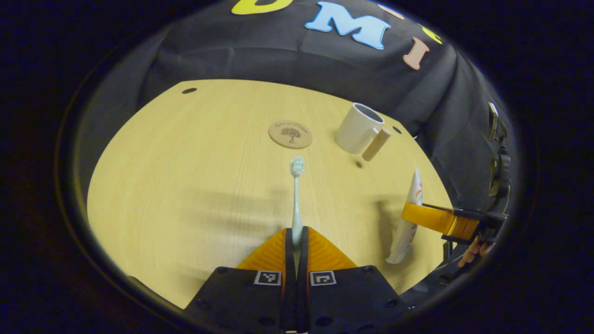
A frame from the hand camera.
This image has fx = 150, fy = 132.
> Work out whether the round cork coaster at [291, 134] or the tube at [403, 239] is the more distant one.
The round cork coaster
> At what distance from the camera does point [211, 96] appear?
Around 33.5 cm
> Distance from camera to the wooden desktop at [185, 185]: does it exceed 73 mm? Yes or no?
Yes
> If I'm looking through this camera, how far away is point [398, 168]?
Around 35.2 cm
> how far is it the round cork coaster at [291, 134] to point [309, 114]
Around 13.8 cm
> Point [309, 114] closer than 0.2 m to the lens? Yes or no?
No
